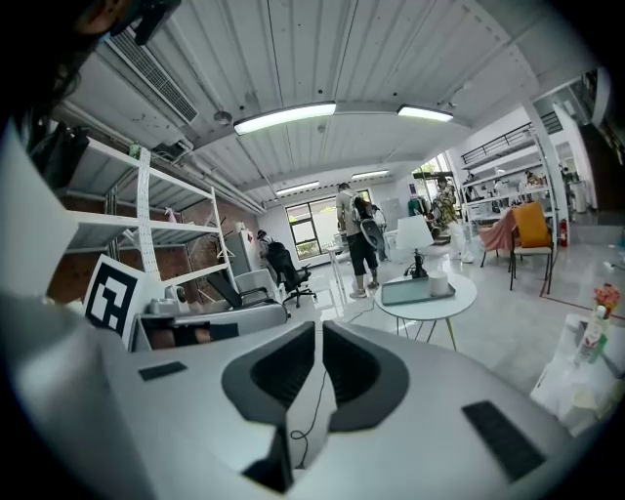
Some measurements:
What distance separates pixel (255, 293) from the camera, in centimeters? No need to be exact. 166 cm.
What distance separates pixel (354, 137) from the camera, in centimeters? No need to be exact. 253 cm.
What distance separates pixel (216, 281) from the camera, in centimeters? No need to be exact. 116 cm.
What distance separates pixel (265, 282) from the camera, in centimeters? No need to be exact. 171 cm.
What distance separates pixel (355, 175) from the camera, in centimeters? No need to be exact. 390 cm.
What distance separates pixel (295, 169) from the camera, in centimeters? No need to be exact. 340 cm.
